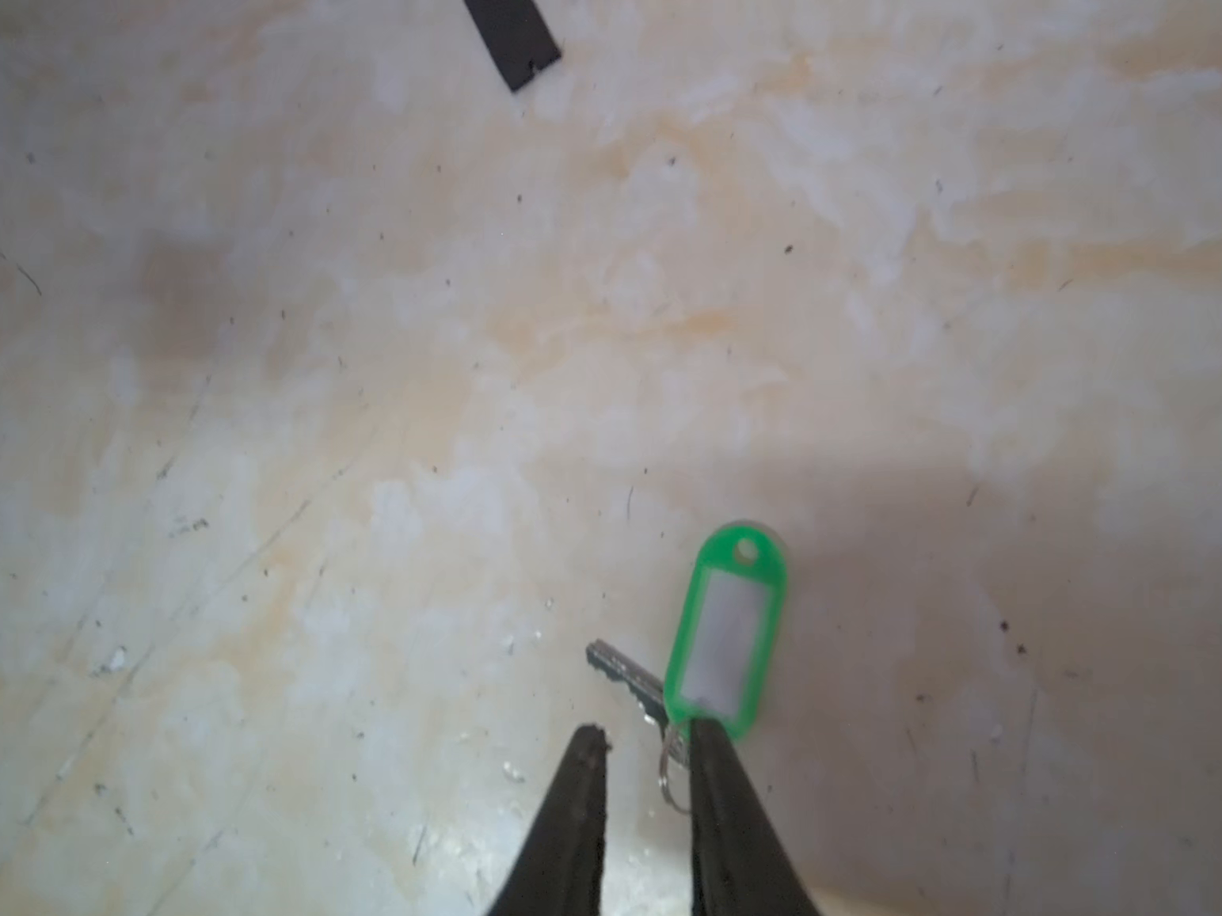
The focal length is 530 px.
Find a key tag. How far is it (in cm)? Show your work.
Pixel: (729, 621)
Edges: (670, 656), (764, 680)
Apparent size = sqrt((764 - 670)^2 + (680 - 656)^2) = 97 px
True size ≈ 2.3 cm
Distance = focal length * true size / apparent size = 530 * 2.3 / 97 = 12.6 cm
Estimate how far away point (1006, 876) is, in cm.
11.2
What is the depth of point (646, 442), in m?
0.147
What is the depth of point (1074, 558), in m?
0.120
